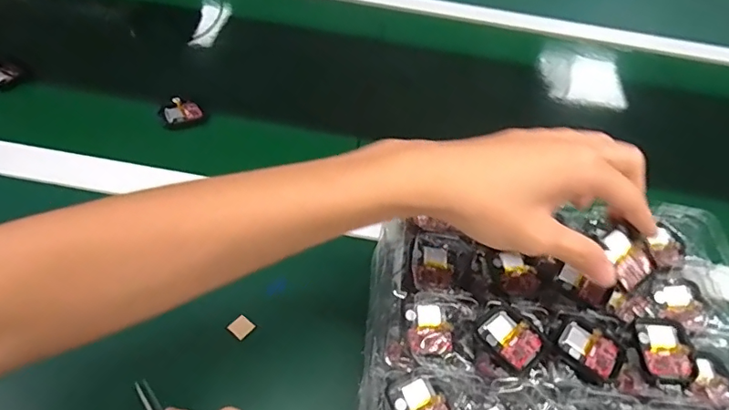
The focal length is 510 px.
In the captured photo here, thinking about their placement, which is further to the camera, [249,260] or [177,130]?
[177,130]

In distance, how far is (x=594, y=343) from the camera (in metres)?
0.343

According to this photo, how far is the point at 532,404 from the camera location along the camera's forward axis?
0.326m

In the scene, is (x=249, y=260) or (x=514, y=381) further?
(x=514, y=381)

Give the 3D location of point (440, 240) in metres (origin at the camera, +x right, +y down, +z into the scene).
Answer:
(0.059, 0.027, 0.393)

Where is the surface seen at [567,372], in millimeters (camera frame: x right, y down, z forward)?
(135, 112, 341)

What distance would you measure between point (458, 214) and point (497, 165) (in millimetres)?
36

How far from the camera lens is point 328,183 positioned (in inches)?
10.92

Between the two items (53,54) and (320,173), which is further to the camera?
(53,54)

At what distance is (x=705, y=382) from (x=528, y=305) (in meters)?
0.125

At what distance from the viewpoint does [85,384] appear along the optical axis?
1.872 feet

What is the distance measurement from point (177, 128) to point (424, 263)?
0.329 metres

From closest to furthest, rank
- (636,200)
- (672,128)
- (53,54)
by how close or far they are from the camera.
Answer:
(636,200) → (53,54) → (672,128)

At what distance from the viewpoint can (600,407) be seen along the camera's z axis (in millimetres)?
324

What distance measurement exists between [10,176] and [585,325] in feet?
1.720

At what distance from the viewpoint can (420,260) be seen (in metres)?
0.383

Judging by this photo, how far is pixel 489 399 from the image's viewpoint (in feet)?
1.050

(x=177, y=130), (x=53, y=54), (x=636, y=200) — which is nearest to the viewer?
(x=636, y=200)

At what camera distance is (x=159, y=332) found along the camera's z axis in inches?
23.56

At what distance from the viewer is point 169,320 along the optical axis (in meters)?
0.599

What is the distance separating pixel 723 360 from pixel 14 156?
0.635 m

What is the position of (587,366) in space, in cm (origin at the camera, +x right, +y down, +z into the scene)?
(14.5, 10.5, 33.2)

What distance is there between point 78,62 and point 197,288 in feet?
3.115
